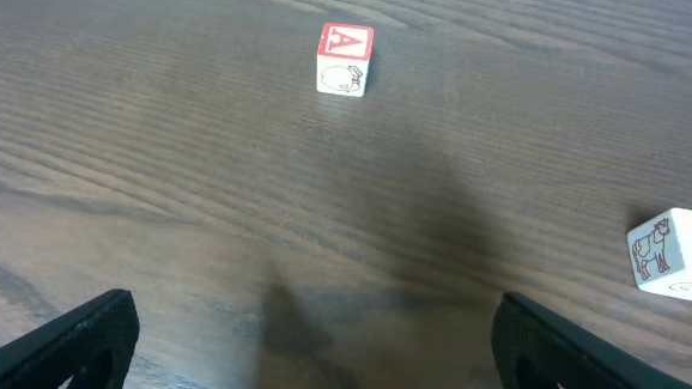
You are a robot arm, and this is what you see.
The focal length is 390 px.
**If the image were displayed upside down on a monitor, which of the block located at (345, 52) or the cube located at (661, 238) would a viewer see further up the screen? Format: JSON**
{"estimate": "the cube"}

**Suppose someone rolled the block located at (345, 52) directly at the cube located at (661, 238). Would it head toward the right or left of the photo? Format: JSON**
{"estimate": "right"}

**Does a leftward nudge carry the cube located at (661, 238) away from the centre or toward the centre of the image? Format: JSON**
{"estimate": "toward the centre"}

